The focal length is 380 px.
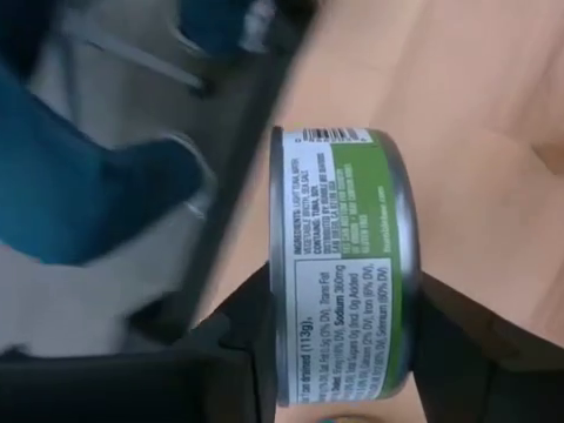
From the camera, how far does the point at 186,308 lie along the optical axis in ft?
0.702

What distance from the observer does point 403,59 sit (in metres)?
0.179

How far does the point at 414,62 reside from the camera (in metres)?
0.178

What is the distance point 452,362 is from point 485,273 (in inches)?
5.31

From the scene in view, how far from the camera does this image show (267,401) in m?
0.067

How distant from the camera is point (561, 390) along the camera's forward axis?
0.140ft

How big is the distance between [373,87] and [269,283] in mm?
132

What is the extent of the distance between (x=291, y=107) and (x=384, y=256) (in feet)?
0.411

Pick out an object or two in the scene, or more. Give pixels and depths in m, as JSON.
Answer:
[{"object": "green-and-white labelled tin", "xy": [336, 270], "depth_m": 0.084}]

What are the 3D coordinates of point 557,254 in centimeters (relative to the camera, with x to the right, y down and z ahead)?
(13.8, 2.1, 17.7)

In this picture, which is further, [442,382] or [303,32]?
[303,32]

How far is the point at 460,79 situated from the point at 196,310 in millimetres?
182

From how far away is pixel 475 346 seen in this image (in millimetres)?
61

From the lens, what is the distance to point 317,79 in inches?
7.37

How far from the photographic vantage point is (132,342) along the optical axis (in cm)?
21.3

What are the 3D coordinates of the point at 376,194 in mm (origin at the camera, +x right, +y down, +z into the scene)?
(22, -4, 88)

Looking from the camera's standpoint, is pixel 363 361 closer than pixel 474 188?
Yes
